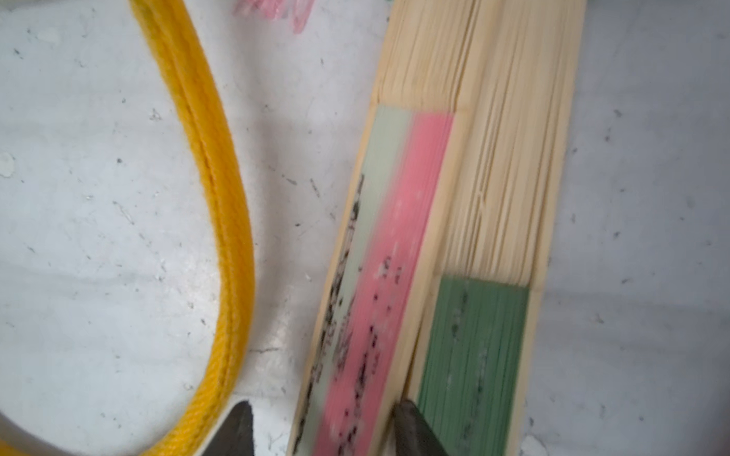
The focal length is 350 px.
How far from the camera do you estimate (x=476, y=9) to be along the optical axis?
9.2 centimetres

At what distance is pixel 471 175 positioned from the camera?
9.4 centimetres

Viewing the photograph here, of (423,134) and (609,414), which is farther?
(609,414)

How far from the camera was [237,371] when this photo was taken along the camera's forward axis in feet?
0.35

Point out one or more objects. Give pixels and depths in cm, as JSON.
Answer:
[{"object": "pink fan", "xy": [378, 287], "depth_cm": 9.3}, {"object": "green fan", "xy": [475, 341], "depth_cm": 9.5}, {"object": "yellow handle", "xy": [217, 180], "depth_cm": 9.3}]

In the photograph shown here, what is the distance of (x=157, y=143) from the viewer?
10.8 cm

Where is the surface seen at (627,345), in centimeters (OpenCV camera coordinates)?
(7.4, 3.1, 11.0)

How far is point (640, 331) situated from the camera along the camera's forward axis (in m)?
0.11

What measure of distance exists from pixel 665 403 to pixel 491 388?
55 mm

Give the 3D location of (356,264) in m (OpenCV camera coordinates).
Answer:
(-0.003, 0.009, 0.095)

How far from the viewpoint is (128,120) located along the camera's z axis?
108 millimetres

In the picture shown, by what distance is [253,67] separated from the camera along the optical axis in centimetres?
10.5

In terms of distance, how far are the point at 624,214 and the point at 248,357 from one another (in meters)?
0.12

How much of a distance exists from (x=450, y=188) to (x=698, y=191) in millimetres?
70

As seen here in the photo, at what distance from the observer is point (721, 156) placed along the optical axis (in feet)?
0.34
